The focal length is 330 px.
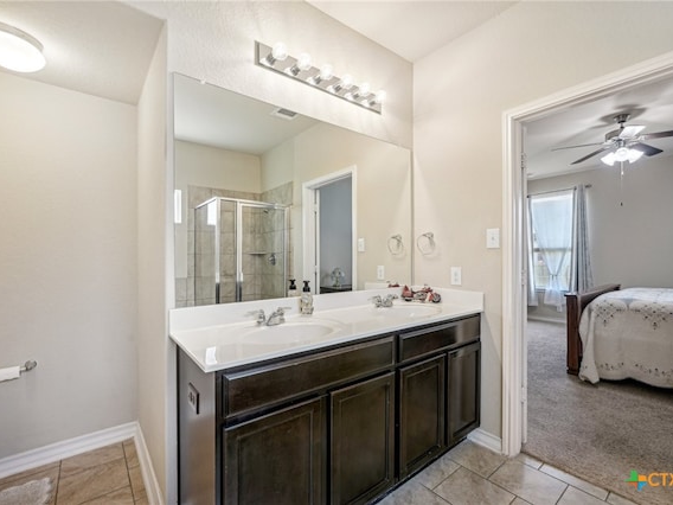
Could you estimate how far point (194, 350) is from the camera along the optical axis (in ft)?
4.09

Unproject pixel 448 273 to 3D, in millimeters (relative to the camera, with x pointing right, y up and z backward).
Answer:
(771, -142, -2258)

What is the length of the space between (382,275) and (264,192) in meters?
1.01

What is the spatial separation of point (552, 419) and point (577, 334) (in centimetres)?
121

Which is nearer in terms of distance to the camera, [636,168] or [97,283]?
[97,283]

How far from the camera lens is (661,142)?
394 cm

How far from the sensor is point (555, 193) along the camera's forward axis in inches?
214

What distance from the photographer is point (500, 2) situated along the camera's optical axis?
190cm

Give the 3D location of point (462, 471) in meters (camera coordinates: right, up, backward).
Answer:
(0.69, -1.19, -1.80)

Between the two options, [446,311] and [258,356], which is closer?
[258,356]

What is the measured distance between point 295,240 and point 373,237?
0.64 m

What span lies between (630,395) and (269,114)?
356 centimetres

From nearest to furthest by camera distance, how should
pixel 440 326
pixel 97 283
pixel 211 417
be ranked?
pixel 211 417 → pixel 440 326 → pixel 97 283

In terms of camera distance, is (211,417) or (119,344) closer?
(211,417)

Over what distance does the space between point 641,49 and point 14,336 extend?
3.55m

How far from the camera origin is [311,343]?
4.26 ft

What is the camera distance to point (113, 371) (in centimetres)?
227

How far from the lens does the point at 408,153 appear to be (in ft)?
8.19

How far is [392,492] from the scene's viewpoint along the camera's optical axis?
165 centimetres

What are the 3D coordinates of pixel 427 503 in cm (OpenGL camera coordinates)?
(43, -119, -157)

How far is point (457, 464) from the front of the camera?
1.86 meters

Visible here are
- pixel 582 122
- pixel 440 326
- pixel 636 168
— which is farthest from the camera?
pixel 636 168

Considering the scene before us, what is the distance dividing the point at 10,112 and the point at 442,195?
263cm
